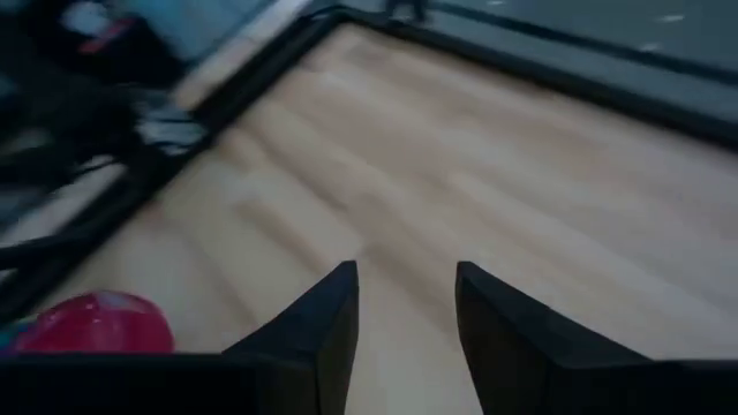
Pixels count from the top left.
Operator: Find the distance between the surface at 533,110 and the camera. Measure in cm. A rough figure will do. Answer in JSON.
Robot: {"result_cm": 40}
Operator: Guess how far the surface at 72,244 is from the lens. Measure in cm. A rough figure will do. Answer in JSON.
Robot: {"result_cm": 48}
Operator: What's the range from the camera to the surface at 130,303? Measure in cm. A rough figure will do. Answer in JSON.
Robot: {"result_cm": 31}
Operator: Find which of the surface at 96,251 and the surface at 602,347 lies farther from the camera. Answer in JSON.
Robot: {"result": "surface at 96,251"}
